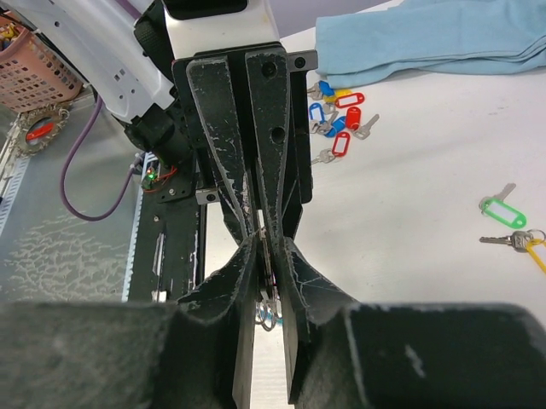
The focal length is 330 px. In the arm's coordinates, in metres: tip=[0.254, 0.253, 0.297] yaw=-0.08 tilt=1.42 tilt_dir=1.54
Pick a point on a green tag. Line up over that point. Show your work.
Green tag: pixel (497, 209)
Where the gripper would land: (343, 338)
Error right in the image ≈ 0.202 m
Error up in the image ≈ 0.137 m
Image right, in the arm's axes = (cos(yaw), sin(yaw)) = (cos(-0.08), sin(-0.08)) = (0.997, -0.080)
Image up, in the arm's axes = (-sin(yaw), cos(yaw)) = (0.080, 0.997)
Move = error right * image right + error up * image up = 0.202 * (0.997, -0.080) + 0.137 * (0.080, 0.997) = (0.212, 0.120) m
New position = tip + move = (0.254, 0.253) + (0.212, 0.120) = (0.466, 0.373) m
Distance to move = sqrt(0.212^2 + 0.120^2) = 0.244 m
Lined up before moving (within 0.02 m)? 0.244 >= 0.02, so no
